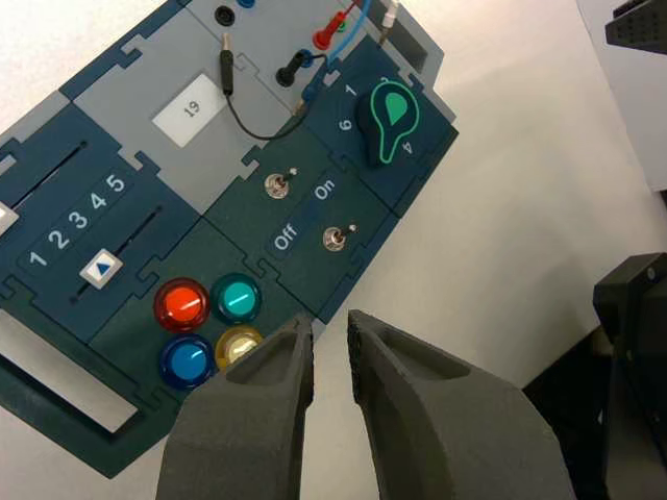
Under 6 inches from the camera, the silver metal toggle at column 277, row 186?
no
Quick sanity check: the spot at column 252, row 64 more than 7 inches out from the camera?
yes
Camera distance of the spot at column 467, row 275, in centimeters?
48.4 centimeters
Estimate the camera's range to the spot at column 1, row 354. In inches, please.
9.6 inches
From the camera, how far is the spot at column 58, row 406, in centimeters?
23.5 centimeters
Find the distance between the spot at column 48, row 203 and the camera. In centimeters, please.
24.4 centimeters
